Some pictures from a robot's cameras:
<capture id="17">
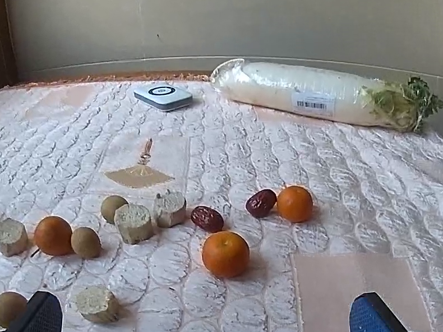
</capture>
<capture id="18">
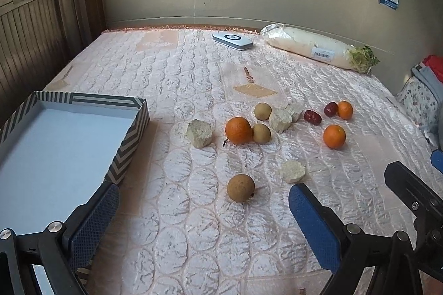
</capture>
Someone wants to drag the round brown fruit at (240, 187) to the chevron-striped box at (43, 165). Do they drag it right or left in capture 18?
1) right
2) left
2
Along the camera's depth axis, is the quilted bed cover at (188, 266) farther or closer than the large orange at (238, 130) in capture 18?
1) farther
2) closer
2
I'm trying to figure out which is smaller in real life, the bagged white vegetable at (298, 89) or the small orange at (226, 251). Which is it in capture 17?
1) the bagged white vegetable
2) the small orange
2
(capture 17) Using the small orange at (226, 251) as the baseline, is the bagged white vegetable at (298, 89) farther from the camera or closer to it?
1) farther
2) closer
1
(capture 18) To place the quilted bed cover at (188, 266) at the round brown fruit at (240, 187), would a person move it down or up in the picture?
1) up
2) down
1
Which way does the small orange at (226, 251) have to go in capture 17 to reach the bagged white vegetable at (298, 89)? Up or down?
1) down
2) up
2
